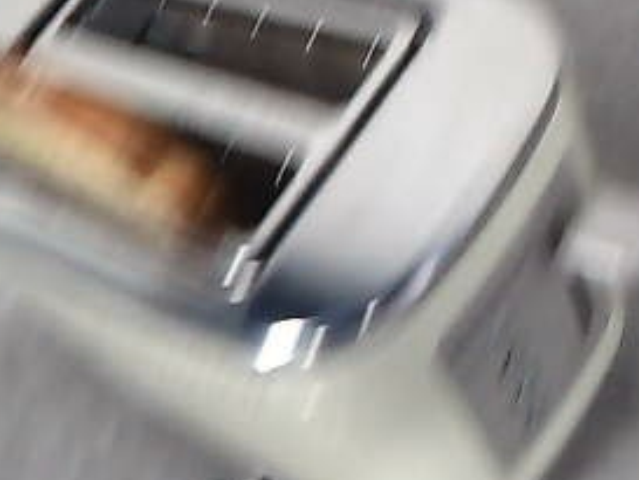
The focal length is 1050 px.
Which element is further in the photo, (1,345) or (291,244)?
(1,345)

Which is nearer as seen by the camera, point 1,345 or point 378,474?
point 378,474

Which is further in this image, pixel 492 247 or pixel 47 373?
pixel 47 373

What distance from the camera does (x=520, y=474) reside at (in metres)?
0.390

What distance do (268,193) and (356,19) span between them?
69 mm

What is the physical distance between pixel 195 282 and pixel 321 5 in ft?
0.361

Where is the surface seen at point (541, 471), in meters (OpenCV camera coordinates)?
(0.084, 0.088, 0.404)

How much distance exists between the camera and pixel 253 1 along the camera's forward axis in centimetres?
37.5

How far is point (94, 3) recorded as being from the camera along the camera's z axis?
405 millimetres

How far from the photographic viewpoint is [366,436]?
0.328 meters

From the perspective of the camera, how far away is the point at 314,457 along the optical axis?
1.201ft

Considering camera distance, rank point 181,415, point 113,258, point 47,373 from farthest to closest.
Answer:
point 47,373 > point 181,415 > point 113,258

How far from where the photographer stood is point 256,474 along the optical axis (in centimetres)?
47.1

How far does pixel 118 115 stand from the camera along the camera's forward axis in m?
0.326

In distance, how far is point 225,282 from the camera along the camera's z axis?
0.305m

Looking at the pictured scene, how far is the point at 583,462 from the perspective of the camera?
42.6cm

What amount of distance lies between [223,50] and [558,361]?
0.159m

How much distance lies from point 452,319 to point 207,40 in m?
0.140

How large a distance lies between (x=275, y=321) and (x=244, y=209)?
0.148 ft

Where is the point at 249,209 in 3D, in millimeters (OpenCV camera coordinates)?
(-21, -9, 321)

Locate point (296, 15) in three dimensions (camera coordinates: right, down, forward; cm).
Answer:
(-0.8, -7.6, 36.2)

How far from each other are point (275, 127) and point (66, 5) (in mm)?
125

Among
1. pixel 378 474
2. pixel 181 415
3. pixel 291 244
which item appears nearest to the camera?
pixel 291 244
